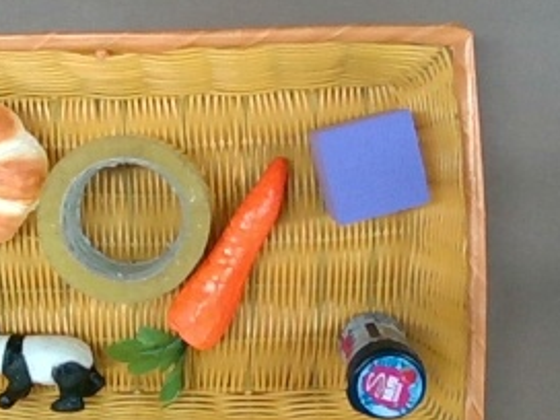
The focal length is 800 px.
camera depth of the tray seen at (161, 44):
49.4 centimeters
spatial distance the tape seen at (124, 213) to pixel (544, 303):
31.3 centimeters
pixel (223, 33) → the tray seen at (161, 44) length:
3.9 centimeters
pixel (27, 328) to pixel (299, 307) straight line:
19.8 centimeters
farther of pixel (223, 33) and pixel (27, 328):
pixel (27, 328)
